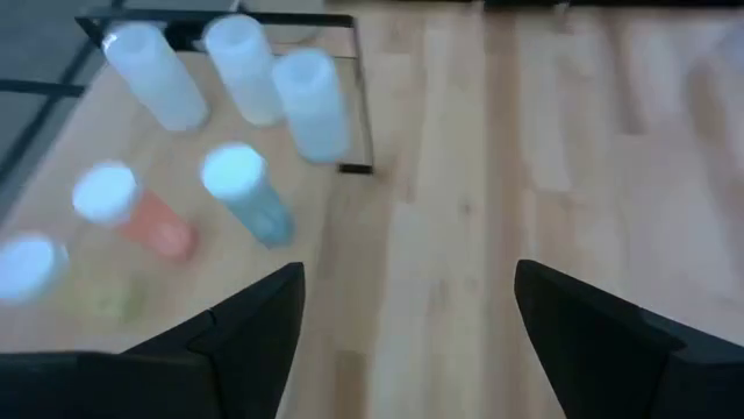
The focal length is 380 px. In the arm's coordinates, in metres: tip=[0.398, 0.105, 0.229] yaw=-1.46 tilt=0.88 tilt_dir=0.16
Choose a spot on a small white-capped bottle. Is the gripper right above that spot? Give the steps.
Small white-capped bottle: at (236, 182)
Spot straight below the gripper: (405, 378)
Offset right in the image ≈ -0.071 m
Offset up in the image ≈ 0.053 m
Image right, in the arm's axes = (cos(yaw), sin(yaw)) = (cos(-1.46), sin(-1.46)) = (0.111, -0.994)
Image up, in the arm's axes = (-sin(yaw), cos(yaw)) = (0.994, 0.111)
Move = offset right × image right + offset up × image up = -0.071 × (0.111, -0.994) + 0.053 × (0.994, 0.111) = (0.045, 0.076) m
Goal = tip + move = (0.398, 0.105) + (0.045, 0.076) = (0.443, 0.181) m
Length of the move = √(0.045² + 0.076²) = 0.088 m
Lined up (within 0.02 m)? 0.088 ≥ 0.02, so no
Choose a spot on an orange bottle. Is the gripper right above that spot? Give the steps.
Orange bottle: at (114, 203)
Spot straight below the gripper: (405, 378)
Offset right in the image ≈ -0.122 m
Offset up in the image ≈ 0.045 m
Image right, in the arm's axes = (cos(yaw), sin(yaw)) = (cos(-1.46), sin(-1.46)) = (0.111, -0.994)
Image up, in the arm's axes = (-sin(yaw), cos(yaw)) = (0.994, 0.111)
Move = offset right × image right + offset up × image up = -0.122 × (0.111, -0.994) + 0.045 × (0.994, 0.111) = (0.031, 0.126) m
Goal = tip + move = (0.398, 0.105) + (0.031, 0.126) = (0.429, 0.231) m
Length of the move = √(0.031² + 0.126²) = 0.130 m
Lined up (within 0.02 m)? 0.130 ≥ 0.02, so no
